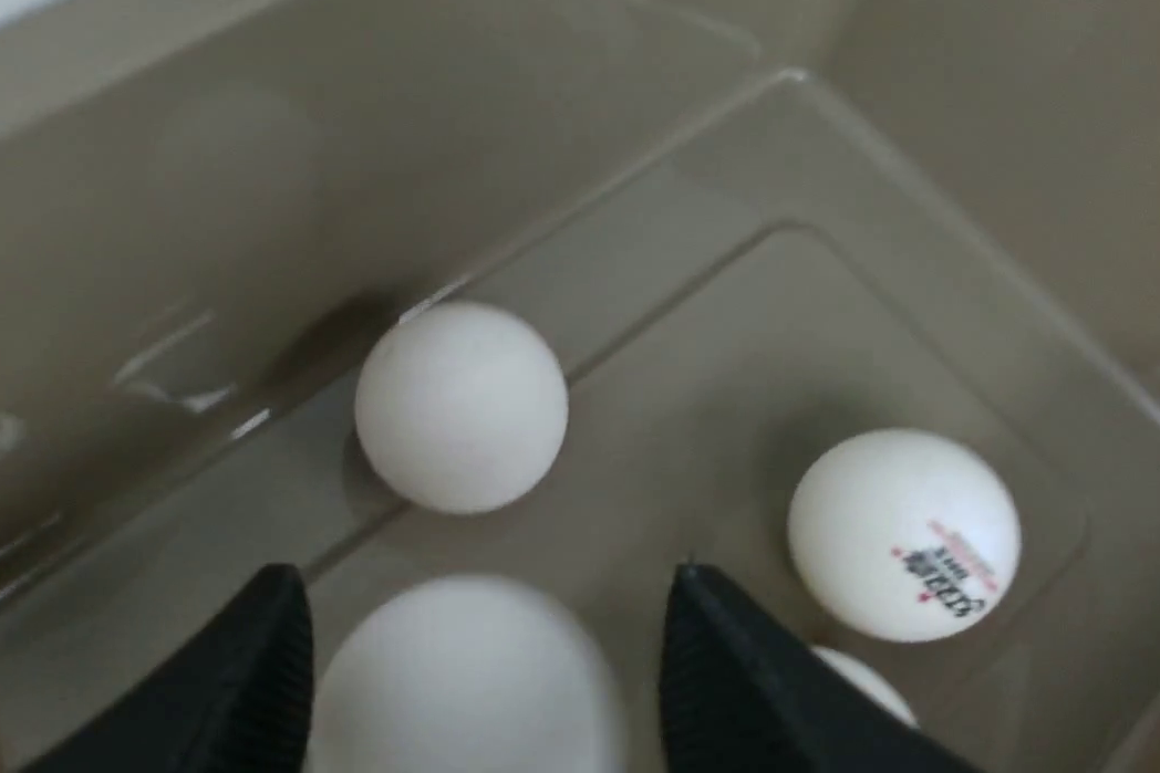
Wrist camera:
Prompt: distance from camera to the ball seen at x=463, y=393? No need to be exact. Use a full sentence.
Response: From the viewpoint of this photo, the ball seen at x=463, y=393 is 0.18 m away.

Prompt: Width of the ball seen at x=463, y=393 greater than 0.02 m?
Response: Yep

